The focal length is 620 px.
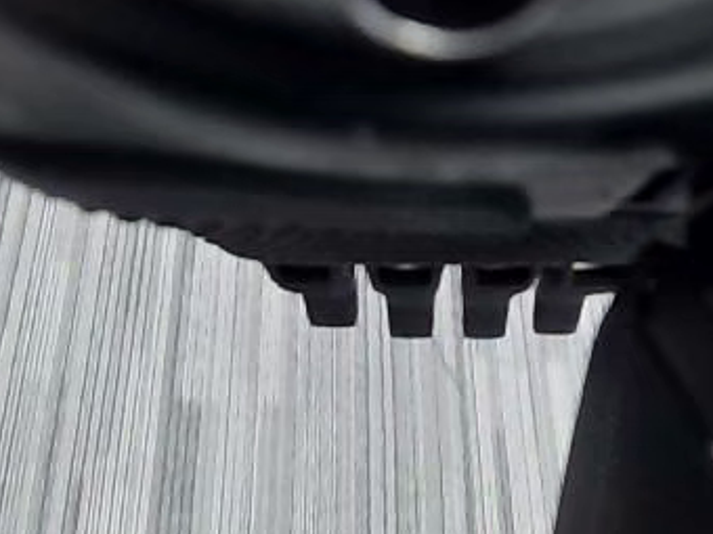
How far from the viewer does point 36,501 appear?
0.556m

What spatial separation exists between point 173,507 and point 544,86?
60.1 centimetres

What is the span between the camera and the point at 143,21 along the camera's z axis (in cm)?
4.8

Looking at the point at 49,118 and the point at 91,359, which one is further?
the point at 91,359

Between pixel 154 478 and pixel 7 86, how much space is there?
583 millimetres

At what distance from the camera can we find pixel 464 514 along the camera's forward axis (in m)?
0.620

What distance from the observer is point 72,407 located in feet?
1.924

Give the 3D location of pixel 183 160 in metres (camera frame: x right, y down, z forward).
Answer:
(-0.013, -0.008, 0.053)

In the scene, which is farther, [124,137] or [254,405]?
[254,405]

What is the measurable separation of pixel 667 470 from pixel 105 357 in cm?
61.6

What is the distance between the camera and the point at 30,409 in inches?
22.81

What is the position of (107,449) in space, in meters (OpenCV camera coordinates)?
(-0.217, 0.164, 0.579)

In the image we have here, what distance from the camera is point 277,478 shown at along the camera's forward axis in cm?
59.6

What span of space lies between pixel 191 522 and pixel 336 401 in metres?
0.170

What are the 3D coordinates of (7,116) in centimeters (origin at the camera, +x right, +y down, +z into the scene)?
(-2.7, -1.1, 5.5)

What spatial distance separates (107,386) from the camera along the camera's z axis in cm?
59.8

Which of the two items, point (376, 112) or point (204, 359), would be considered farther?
point (204, 359)

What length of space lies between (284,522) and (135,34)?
597 millimetres

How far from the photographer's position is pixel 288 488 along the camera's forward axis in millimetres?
594

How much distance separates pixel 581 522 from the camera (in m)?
0.058

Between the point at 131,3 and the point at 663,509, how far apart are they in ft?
0.181
